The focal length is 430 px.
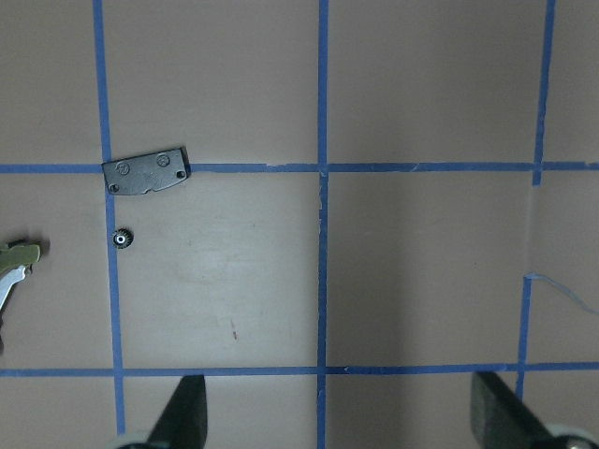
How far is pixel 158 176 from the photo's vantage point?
0.477m

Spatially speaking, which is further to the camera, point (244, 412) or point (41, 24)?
point (244, 412)

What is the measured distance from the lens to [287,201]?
19.39 inches

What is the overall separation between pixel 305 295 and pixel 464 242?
7.64 inches

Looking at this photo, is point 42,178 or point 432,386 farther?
point 432,386

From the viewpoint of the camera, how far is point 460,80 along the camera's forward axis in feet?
1.562

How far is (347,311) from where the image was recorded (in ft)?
1.681

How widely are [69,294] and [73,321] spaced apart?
3.3 centimetres

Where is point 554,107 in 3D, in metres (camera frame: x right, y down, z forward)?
(0.281, -0.133, 0.481)

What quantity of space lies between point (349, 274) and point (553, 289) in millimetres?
243

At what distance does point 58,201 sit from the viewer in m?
0.488

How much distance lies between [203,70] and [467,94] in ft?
0.951

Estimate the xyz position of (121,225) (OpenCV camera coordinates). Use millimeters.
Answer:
(-205, 0, 493)

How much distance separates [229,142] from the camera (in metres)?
0.482

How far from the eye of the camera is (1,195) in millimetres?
485

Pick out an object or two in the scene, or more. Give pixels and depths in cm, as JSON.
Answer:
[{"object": "gear", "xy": [122, 239], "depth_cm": 48.9}]

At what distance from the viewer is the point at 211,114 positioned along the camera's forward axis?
1.565 ft

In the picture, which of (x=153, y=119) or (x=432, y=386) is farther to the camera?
(x=432, y=386)
